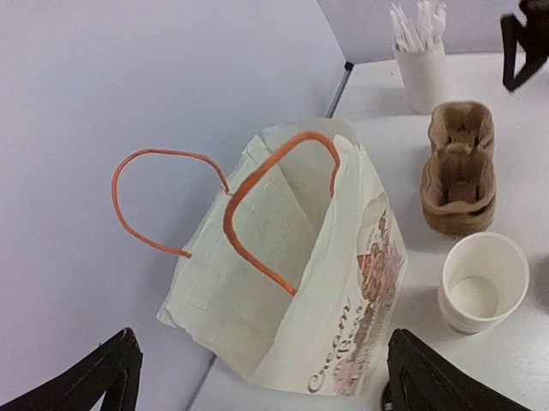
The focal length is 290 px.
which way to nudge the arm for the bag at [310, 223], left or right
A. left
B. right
B.
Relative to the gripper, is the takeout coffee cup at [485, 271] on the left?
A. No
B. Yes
A.
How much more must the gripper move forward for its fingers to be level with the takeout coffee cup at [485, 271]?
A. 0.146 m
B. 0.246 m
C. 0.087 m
A.
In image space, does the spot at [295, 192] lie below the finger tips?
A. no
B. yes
A.
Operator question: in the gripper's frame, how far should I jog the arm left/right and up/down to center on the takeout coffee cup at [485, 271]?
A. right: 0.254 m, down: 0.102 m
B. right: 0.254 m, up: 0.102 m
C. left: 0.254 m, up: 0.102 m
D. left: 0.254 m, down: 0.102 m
A.
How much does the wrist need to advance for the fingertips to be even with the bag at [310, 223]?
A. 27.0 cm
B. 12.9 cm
A.
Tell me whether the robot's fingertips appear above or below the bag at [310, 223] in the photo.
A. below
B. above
A.
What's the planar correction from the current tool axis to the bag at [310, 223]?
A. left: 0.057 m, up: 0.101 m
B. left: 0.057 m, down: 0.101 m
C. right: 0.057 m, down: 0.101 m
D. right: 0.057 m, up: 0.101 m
C.
